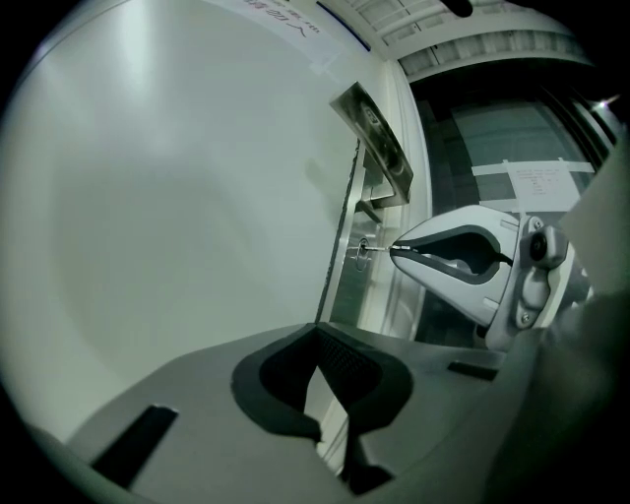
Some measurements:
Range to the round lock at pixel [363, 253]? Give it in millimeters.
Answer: 168 millimeters
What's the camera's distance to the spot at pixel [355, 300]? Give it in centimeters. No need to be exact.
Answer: 17 centimeters
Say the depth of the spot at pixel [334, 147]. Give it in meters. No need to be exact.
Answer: 0.15 meters
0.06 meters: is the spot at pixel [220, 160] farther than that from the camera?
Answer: yep
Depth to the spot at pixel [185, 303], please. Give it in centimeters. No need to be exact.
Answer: 7 centimeters
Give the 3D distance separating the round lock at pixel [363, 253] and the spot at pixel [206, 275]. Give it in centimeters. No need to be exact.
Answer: 15 centimeters
